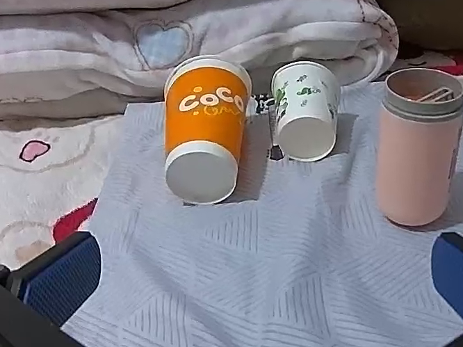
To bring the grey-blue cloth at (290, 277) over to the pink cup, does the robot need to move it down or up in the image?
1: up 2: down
1
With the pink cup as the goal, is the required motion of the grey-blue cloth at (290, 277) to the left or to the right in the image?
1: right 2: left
1
